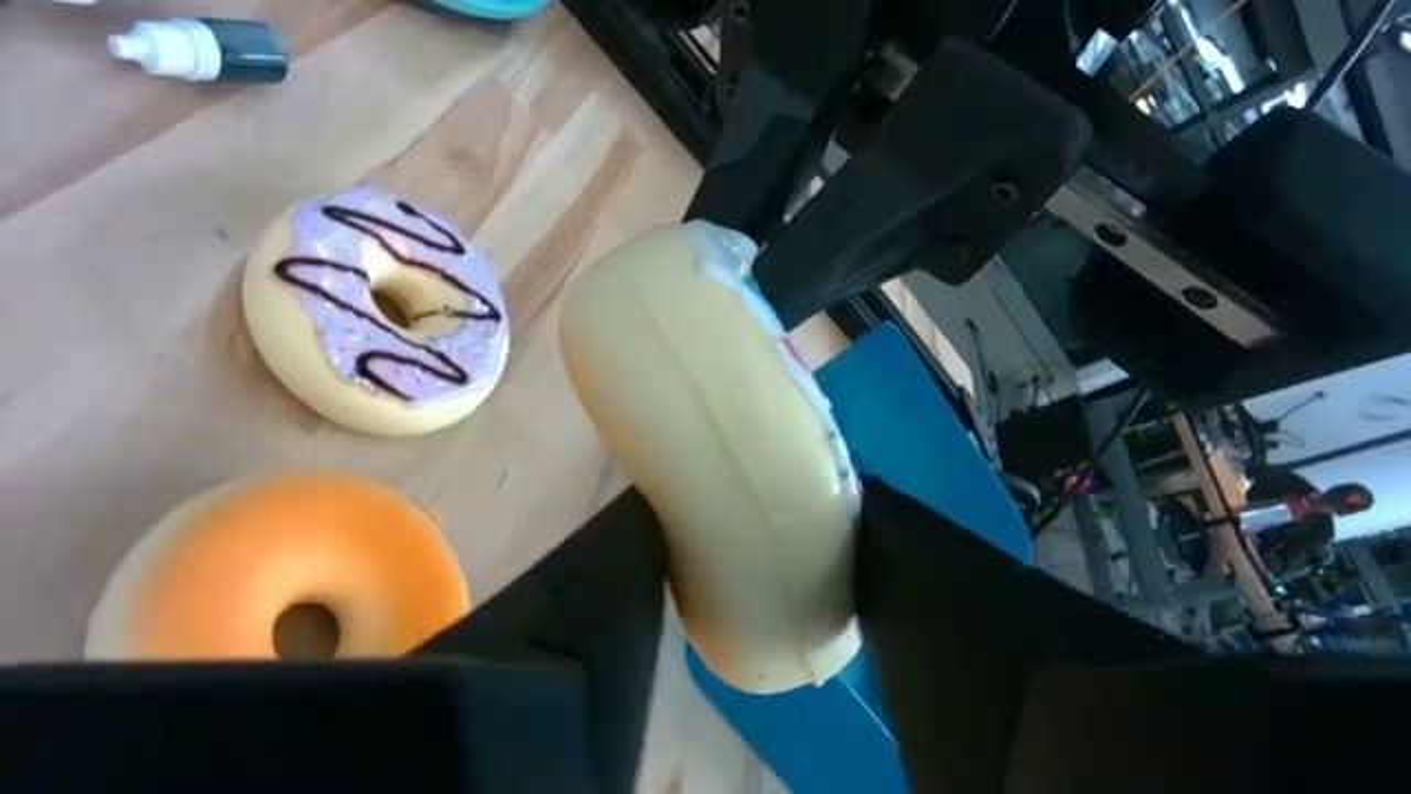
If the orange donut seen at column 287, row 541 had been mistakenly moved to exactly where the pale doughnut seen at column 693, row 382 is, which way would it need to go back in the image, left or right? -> left
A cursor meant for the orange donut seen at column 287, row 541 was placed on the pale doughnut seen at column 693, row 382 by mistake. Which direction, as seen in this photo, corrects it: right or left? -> left
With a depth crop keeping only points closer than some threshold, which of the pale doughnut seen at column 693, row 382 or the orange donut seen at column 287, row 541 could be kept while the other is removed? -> the pale doughnut
